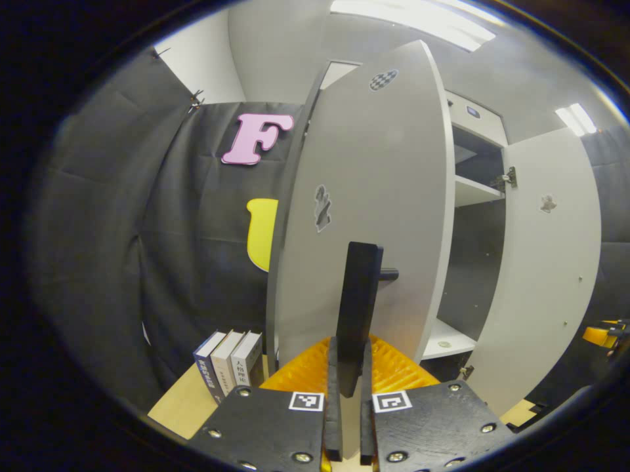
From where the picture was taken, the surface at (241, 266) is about 53.8 centimetres away.
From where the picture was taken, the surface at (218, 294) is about 53.4 centimetres away.
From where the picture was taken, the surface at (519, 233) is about 17.9 centimetres away.
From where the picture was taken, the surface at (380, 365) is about 8.6 centimetres away.
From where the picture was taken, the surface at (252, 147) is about 51.7 centimetres away.
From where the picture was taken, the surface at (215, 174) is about 52.0 centimetres away.
